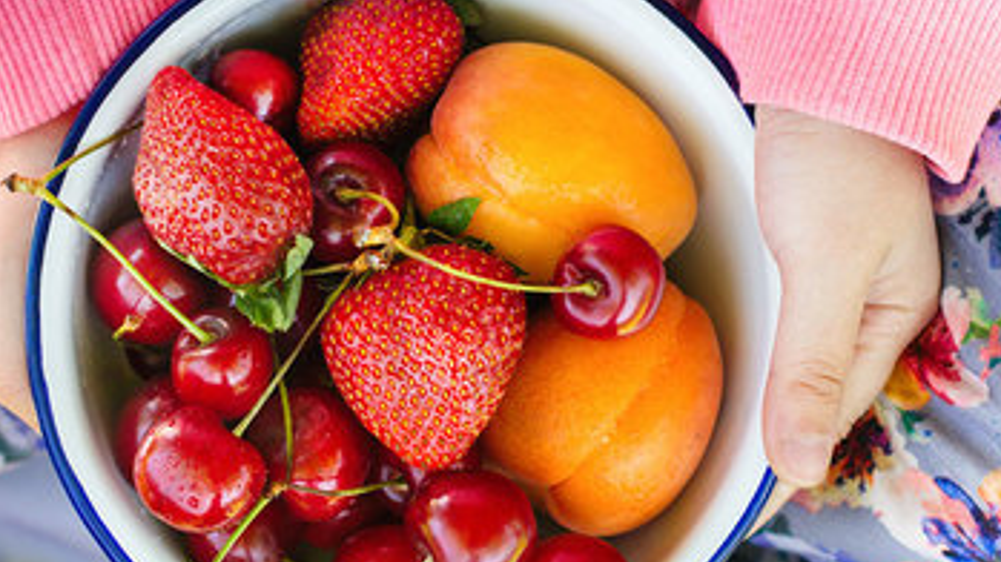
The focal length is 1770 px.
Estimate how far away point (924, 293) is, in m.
0.40
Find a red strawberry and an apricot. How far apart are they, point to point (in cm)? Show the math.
Red strawberry: pixel (425, 354), depth ≈ 34.1 cm
Apricot: pixel (549, 156), depth ≈ 35.6 cm
Difference across the image ≈ 4.6 cm
Depth difference = 35.6 - 34.1 = 1.5 cm
Distance = √(difference across the image² + depth difference²) = √(4.6² + 1.5²) = 4.8 cm
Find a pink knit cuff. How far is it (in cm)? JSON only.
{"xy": [873, 7], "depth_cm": 37.0}
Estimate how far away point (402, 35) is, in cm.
35.7
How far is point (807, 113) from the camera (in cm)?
37.2
